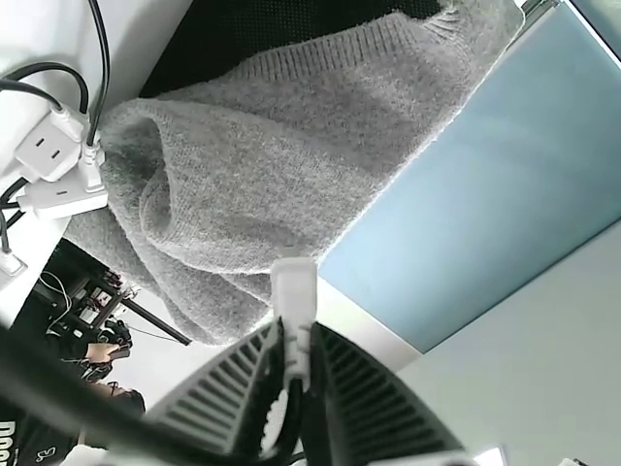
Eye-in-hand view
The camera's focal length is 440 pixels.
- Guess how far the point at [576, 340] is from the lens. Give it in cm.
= 81.6
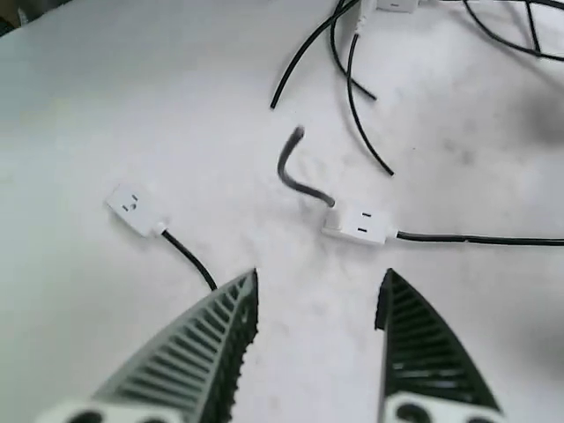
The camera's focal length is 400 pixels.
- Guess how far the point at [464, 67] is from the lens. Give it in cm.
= 30.5
